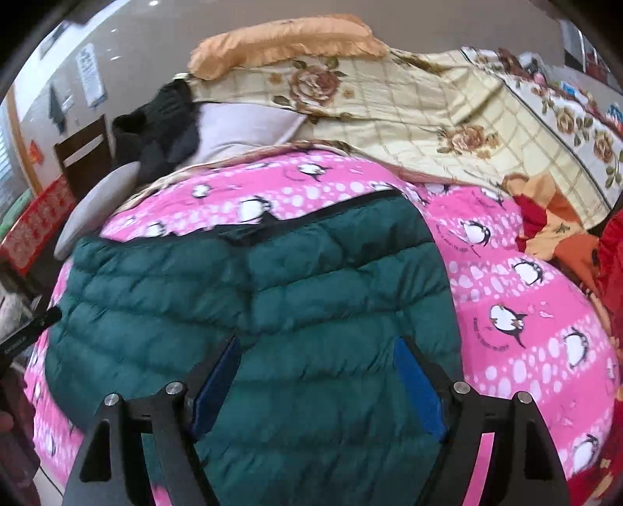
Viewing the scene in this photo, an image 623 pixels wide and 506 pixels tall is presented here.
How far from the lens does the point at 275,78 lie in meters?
0.61

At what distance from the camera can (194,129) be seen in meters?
0.61

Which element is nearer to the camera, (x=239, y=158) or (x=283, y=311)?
(x=283, y=311)

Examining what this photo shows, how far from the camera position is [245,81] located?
61.7 cm

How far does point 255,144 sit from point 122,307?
595mm

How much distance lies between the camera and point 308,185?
0.33 metres

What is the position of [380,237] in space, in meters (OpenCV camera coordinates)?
(0.051, -0.030, 0.178)

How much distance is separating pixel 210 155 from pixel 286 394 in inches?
26.31

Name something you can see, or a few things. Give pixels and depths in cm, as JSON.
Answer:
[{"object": "floral quilt", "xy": [428, 104], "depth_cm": 63.0}]

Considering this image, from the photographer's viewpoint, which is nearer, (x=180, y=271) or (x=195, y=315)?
(x=195, y=315)

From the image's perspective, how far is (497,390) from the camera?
162 millimetres

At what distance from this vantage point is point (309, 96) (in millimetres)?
654

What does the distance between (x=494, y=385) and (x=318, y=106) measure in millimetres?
860

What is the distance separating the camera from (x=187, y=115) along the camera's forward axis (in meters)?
0.60

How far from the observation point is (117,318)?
0.15 m

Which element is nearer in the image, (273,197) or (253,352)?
(253,352)

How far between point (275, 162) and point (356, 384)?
1.261 ft

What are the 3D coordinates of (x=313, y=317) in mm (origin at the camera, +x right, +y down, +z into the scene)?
(0, 29, 168)
